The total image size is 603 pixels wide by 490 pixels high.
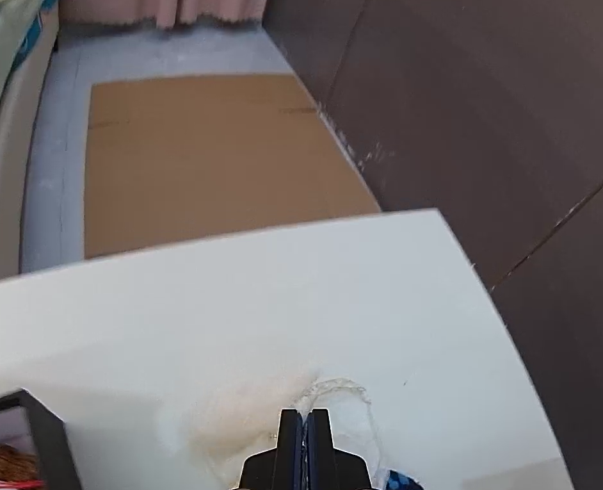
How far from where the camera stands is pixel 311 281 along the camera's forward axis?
24.7 centimetres

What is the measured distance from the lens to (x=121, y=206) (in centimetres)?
79.3

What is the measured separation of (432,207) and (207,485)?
74.8 cm

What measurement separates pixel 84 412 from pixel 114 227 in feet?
2.187

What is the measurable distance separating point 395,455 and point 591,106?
564 mm

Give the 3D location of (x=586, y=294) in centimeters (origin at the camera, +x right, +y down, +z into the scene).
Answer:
(43.7, 5.5, 48.9)

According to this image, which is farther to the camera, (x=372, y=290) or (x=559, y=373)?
(x=559, y=373)

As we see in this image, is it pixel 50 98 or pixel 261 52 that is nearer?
pixel 50 98

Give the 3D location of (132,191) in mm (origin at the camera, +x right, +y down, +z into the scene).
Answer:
(-374, -130, 822)

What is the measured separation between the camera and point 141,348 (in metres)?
0.194

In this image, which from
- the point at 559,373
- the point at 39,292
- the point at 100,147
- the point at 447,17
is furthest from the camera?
the point at 100,147

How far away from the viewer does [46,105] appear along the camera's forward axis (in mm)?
948

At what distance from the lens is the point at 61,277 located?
8.08 inches

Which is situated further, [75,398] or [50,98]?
[50,98]

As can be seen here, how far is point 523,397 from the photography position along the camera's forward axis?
0.231 meters

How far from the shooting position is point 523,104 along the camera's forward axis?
1.834 feet

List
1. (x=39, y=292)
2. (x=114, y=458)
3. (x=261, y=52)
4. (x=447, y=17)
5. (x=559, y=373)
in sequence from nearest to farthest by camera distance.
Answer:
(x=114, y=458) → (x=39, y=292) → (x=559, y=373) → (x=447, y=17) → (x=261, y=52)

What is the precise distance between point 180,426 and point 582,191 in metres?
0.602

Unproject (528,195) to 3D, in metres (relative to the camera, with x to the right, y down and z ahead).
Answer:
(0.375, -0.097, 0.580)

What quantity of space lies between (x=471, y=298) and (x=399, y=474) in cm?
14.7

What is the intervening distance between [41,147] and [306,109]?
0.761m

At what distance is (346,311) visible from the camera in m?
0.240

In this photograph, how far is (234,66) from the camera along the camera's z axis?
1248 millimetres
